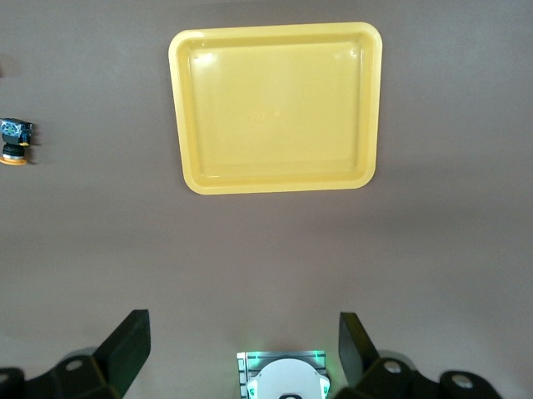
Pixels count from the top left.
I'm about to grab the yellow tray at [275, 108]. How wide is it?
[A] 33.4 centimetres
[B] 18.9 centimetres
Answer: A
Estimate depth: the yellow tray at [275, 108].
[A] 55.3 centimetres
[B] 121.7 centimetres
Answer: A
